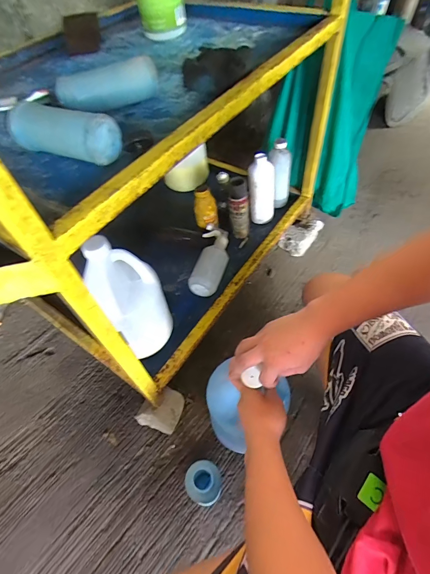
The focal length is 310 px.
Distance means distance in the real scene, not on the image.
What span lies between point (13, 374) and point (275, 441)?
0.705 metres

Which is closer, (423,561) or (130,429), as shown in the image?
(423,561)

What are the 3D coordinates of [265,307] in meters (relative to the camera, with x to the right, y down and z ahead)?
(0.144, 0.060, 0.896)

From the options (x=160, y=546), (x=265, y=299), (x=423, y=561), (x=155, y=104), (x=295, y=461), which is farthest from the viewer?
(x=265, y=299)

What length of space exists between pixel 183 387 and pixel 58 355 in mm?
345

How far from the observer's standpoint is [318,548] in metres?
0.282

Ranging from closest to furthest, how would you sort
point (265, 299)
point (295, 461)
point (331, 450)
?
point (331, 450)
point (295, 461)
point (265, 299)

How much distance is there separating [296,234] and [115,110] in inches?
24.72

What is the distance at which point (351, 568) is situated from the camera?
306 mm

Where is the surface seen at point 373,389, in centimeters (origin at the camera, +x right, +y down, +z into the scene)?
(22.6, 14.5, 44.6)

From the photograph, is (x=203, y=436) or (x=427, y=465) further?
(x=203, y=436)

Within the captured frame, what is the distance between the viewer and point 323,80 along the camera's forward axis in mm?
695

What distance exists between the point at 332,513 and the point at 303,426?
0.352m

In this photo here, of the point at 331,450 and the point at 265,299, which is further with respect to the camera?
the point at 265,299

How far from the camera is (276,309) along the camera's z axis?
0.894 meters

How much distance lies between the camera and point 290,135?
798 millimetres

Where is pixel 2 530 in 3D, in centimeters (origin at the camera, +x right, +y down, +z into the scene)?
(-40.9, 46.9, 60.4)

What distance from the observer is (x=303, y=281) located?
0.942m

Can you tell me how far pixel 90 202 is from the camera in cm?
32.4

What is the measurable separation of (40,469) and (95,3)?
41.57 inches

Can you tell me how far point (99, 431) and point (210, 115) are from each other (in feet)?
2.208

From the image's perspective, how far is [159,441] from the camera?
2.297 feet

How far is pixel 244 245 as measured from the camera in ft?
2.891
